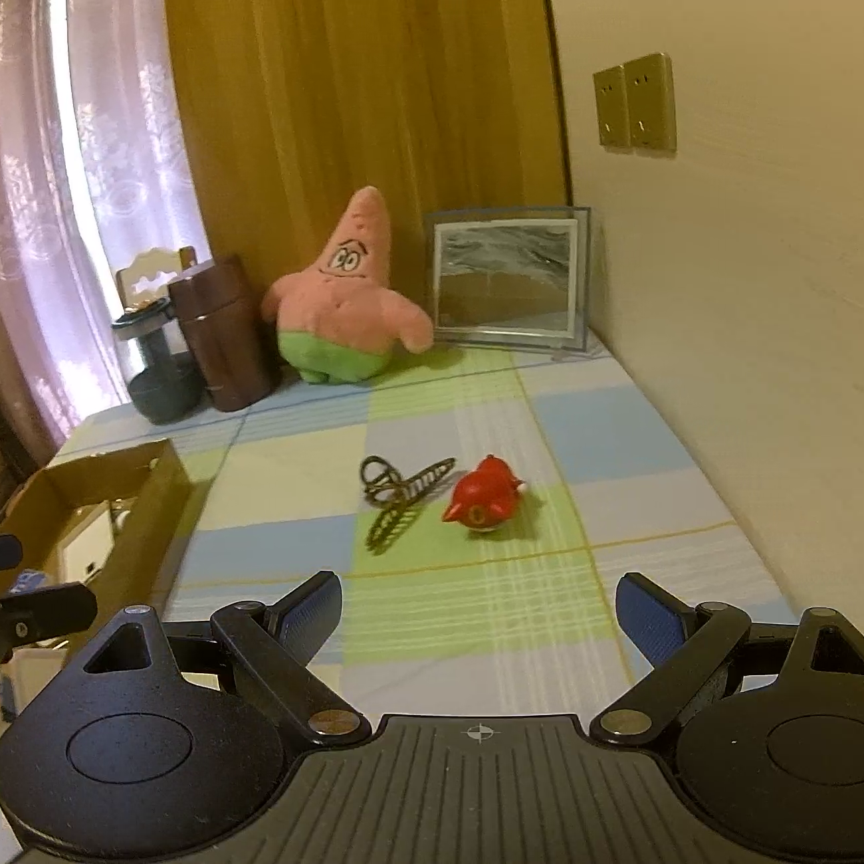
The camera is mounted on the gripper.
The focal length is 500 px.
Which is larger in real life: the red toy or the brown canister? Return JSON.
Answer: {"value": "brown canister"}
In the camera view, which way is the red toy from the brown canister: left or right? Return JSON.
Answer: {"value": "right"}
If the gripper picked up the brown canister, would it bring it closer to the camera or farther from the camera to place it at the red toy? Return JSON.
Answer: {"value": "closer"}
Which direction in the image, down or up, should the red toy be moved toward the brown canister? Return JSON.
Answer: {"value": "up"}
